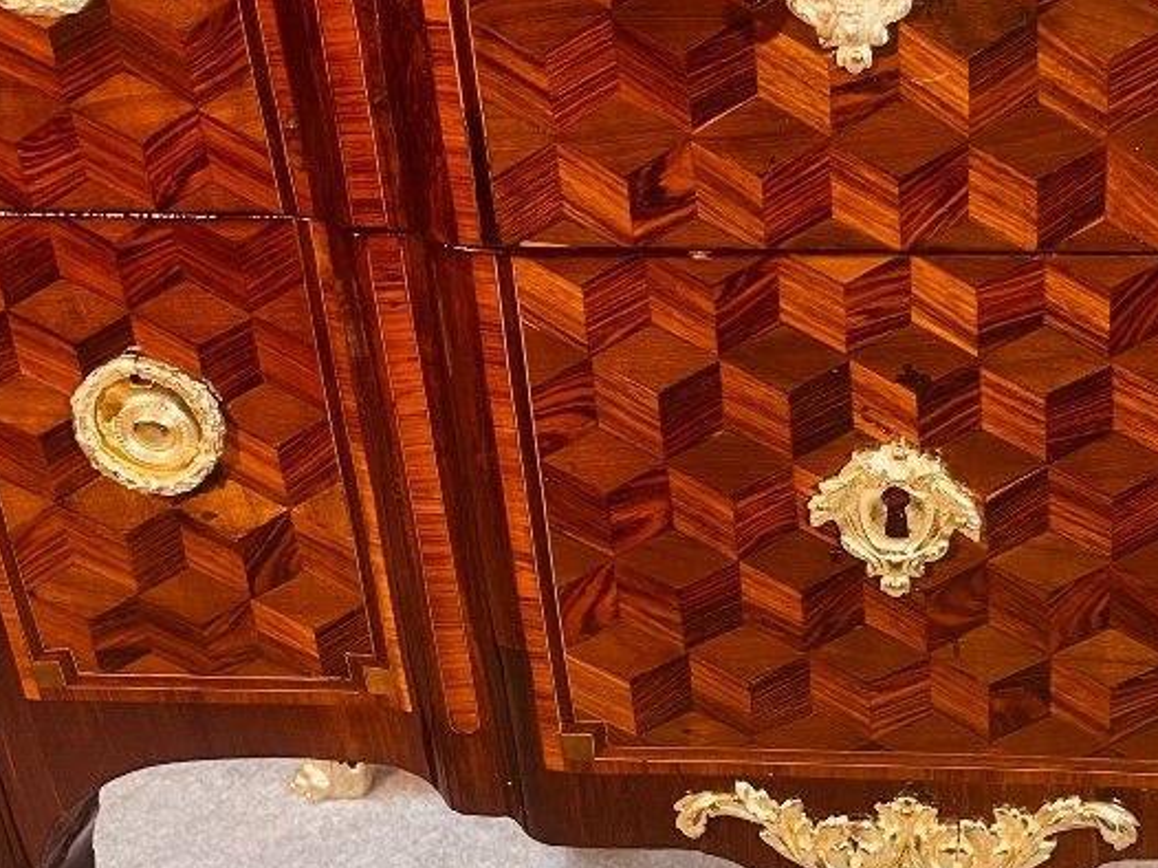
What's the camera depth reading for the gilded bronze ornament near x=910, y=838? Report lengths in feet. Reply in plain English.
I'd say 4.9 feet.
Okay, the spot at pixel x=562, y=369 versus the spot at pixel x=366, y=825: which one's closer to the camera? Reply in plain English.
The spot at pixel x=562, y=369, by the look of it.
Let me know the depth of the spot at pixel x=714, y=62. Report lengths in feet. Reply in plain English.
That's 4.3 feet.
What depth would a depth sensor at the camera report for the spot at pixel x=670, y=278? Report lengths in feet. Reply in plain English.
Approximately 4.5 feet.
